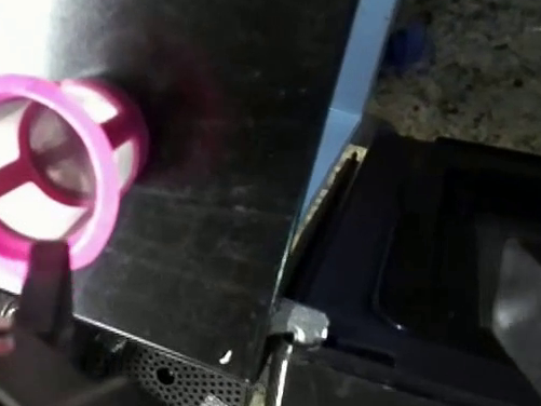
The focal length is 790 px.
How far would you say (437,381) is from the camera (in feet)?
0.76

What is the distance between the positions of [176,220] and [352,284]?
0.236 feet

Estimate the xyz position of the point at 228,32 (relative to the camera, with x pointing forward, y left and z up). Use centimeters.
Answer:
(20.5, 1.1, 4.4)

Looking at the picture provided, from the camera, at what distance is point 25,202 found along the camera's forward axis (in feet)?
0.70

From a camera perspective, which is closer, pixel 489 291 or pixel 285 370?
pixel 285 370

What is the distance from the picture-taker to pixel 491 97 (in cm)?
48.4

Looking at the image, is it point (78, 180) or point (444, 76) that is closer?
point (78, 180)

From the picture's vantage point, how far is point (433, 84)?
48.9 centimetres

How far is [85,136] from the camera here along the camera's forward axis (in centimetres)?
17.6

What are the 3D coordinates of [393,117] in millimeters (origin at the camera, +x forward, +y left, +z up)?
(500, -73, 52)

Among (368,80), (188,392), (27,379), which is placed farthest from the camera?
(188,392)

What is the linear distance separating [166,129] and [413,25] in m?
0.30

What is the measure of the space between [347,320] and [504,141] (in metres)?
0.28

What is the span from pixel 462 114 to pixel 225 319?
29.9cm

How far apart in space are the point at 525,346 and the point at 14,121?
136 mm

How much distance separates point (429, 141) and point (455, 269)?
153 millimetres

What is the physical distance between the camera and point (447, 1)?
471 millimetres

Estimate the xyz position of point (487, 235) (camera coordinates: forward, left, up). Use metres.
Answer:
(0.384, -0.097, -0.015)

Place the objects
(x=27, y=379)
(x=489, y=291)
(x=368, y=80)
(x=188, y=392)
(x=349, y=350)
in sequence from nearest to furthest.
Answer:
(x=27, y=379), (x=349, y=350), (x=489, y=291), (x=368, y=80), (x=188, y=392)

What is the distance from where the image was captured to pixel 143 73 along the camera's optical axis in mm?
214

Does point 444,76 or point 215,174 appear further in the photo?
point 444,76

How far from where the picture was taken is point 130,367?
56.2cm

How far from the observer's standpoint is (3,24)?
21.8cm
